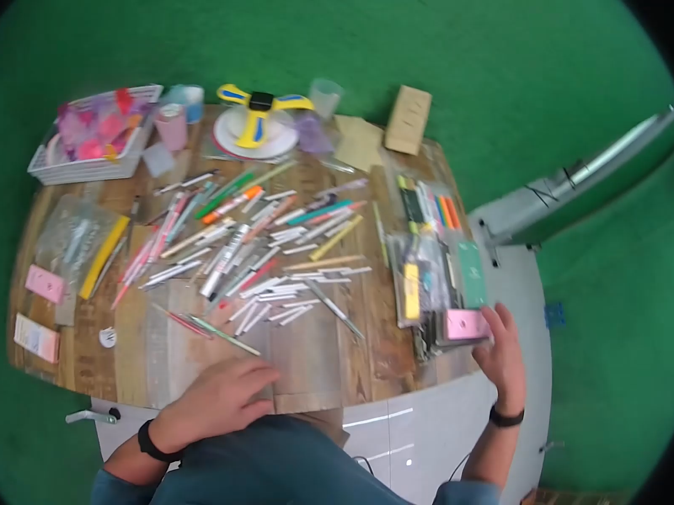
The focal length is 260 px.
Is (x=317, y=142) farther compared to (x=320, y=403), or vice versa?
(x=317, y=142)

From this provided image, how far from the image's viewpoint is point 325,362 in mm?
417

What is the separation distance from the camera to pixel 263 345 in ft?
1.290

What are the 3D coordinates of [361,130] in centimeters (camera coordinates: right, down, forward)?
(6.8, -32.3, 63.5)

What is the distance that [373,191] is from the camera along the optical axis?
57.7 centimetres

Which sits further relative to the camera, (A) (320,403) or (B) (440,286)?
(B) (440,286)

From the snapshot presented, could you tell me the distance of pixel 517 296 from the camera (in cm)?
172.4

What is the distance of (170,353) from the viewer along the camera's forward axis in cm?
33.1

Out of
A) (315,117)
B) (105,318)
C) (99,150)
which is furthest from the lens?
(315,117)

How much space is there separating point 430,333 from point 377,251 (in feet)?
0.635

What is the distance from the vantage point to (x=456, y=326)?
412 mm

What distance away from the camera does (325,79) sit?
520 millimetres

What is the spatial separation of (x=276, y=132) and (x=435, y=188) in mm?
430

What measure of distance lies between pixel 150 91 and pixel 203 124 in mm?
178

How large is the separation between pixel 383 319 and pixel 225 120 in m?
0.551

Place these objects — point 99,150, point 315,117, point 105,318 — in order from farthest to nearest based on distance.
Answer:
point 315,117 → point 99,150 → point 105,318

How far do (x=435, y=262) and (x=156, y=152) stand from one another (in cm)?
63.9

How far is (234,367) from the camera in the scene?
28.8cm

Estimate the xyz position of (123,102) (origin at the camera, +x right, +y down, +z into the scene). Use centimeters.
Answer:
(-49.0, -36.1, 37.4)

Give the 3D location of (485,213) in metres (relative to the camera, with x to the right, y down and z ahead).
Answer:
(1.277, -0.335, 1.955)

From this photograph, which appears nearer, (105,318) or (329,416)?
(105,318)

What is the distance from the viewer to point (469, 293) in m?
0.479

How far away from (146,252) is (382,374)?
0.480 metres
